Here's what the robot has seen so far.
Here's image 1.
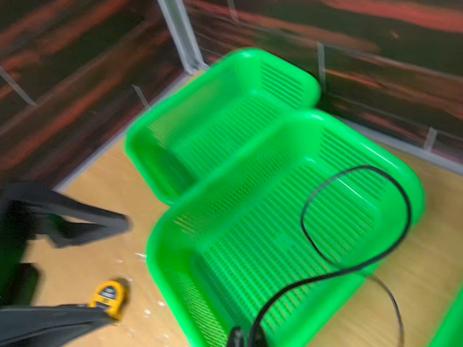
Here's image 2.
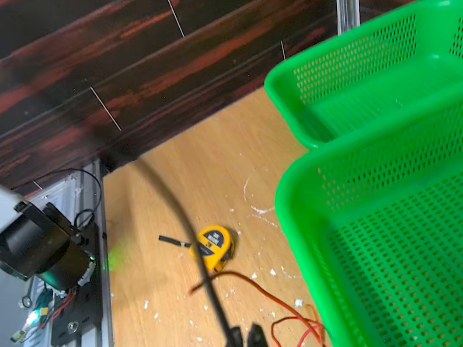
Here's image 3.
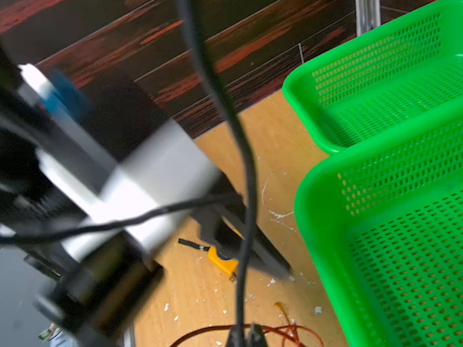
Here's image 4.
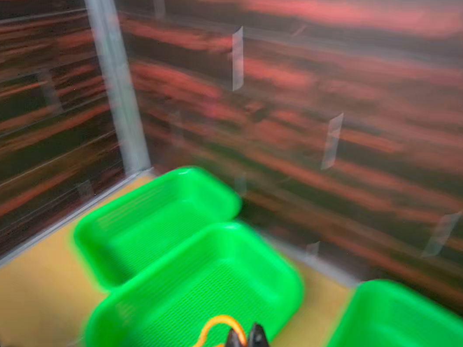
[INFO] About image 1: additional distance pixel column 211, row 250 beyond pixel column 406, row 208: 0.124 m
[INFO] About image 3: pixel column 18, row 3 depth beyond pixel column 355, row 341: 0.321 m
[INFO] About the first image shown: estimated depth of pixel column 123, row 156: 0.750 m
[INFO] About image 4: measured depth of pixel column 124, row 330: 0.600 m
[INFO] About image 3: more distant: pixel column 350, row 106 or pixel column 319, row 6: pixel column 319, row 6
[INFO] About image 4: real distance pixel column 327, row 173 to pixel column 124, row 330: 0.514 m
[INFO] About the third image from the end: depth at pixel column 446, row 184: 0.368 m
